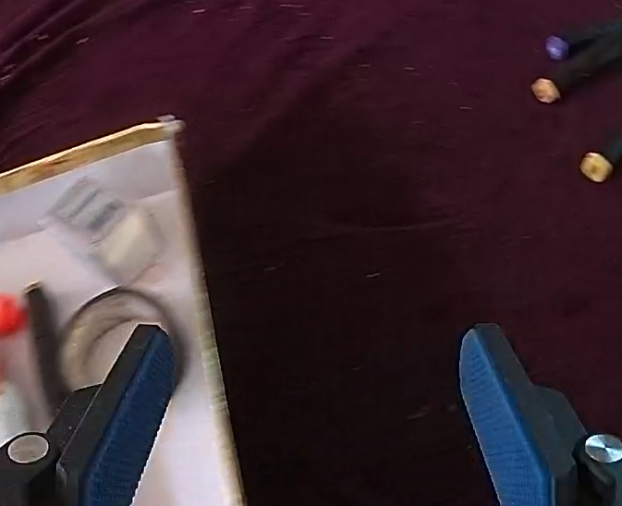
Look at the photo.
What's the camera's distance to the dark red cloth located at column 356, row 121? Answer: roughly 31.1 centimeters
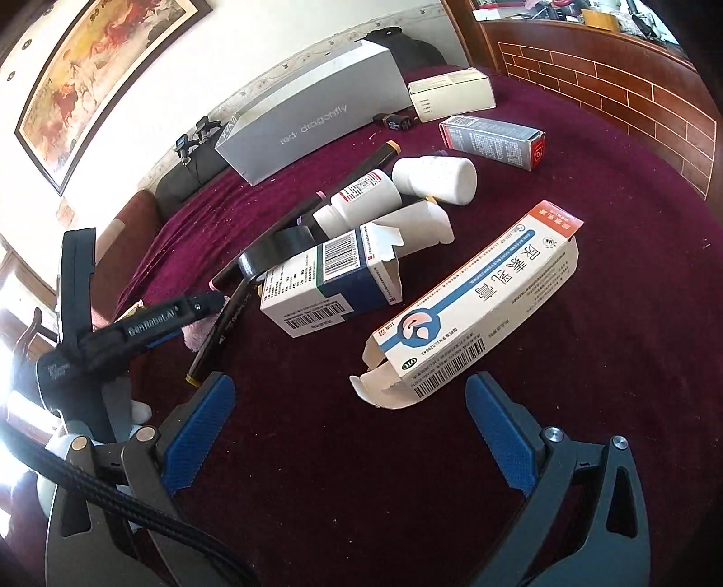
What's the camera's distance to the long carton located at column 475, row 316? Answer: roughly 11.1 centimeters
